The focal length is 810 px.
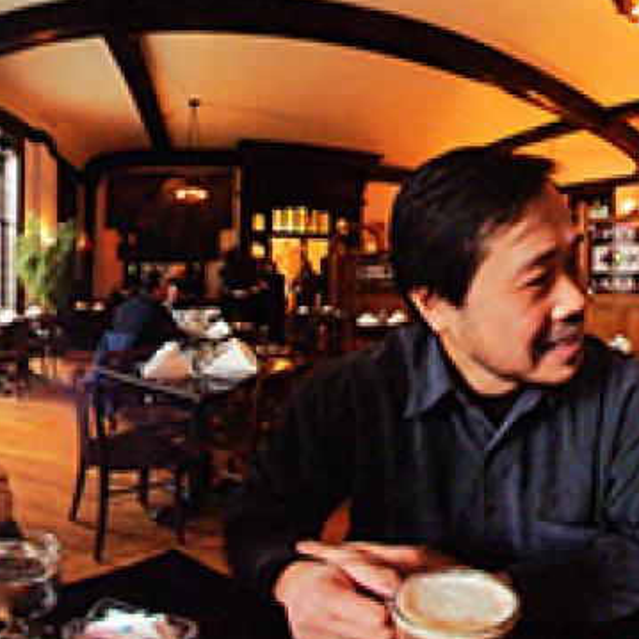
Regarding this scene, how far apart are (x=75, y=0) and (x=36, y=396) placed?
156 inches

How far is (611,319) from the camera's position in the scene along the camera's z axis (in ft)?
24.3

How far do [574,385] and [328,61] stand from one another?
7.14 m

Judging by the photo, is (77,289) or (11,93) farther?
(77,289)

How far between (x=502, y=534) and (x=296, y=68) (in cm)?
756

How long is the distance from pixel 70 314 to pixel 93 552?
915 cm

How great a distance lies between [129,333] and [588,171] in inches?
480

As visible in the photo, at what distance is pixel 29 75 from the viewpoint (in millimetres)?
8427

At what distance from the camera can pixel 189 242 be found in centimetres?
1370

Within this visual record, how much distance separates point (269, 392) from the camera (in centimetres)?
420

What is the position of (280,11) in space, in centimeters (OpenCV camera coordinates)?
(-31, -239, 620)

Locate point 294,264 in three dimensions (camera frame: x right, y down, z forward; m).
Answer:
(-0.46, -0.96, 13.95)

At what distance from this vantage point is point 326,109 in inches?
398

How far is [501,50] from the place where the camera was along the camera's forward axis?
741 cm

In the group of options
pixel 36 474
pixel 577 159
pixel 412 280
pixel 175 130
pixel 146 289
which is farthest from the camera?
pixel 577 159

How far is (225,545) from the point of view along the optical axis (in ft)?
3.69

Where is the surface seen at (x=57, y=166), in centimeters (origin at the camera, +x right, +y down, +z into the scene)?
(-408, -239, 1215)

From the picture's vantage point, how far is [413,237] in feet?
3.92

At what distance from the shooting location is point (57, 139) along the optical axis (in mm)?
11755

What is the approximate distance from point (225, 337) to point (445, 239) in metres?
3.95

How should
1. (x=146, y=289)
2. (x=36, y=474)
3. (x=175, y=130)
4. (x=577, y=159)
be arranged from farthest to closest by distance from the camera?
1. (x=577, y=159)
2. (x=175, y=130)
3. (x=146, y=289)
4. (x=36, y=474)

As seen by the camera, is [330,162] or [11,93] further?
[330,162]

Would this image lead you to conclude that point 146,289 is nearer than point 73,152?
Yes
